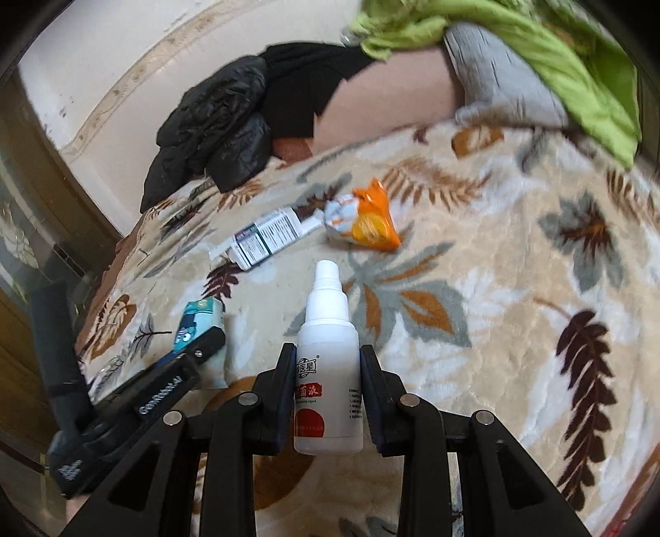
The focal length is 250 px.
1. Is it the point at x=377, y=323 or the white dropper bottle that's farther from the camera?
point at x=377, y=323
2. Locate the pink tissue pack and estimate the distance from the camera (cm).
Can't see any pink tissue pack.
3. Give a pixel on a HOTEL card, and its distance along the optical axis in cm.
No HOTEL card visible.
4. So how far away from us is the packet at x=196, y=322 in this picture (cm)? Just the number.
19.3
